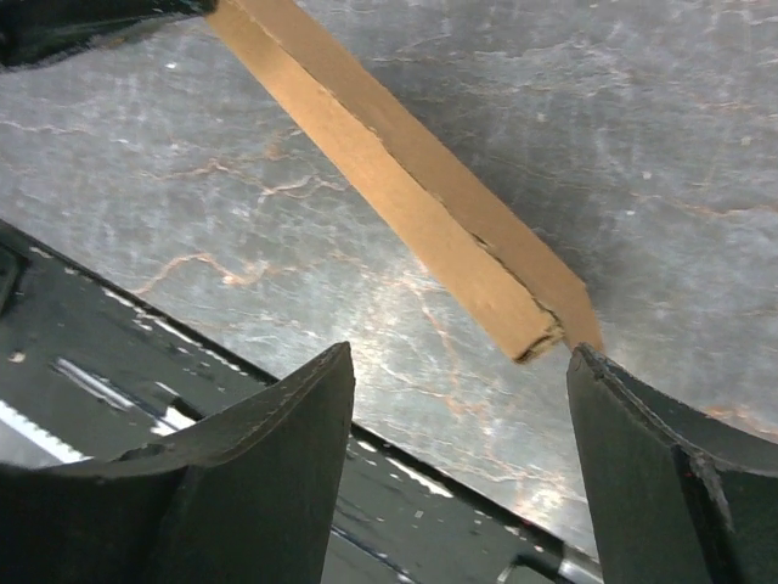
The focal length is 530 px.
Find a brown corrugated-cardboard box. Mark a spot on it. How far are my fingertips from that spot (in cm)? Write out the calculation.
Where the fingertips would meet: at (459, 353), depth ≈ 15.0 cm
Brown corrugated-cardboard box: at (488, 258), depth ≈ 17.8 cm
Forward = object depth - fingertip depth = 17.8 - 15.0 = 2.8 cm
Right of the fingertips ≈ 0.9 cm
Down from the fingertips ≈ -2.9 cm
Total distance = √(forward² + right² + down²) = √(2.8² + 0.9² + (-2.9)²) = 4.1 cm
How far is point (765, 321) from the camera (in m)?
0.295
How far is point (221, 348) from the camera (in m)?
0.361
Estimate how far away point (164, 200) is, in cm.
37.2
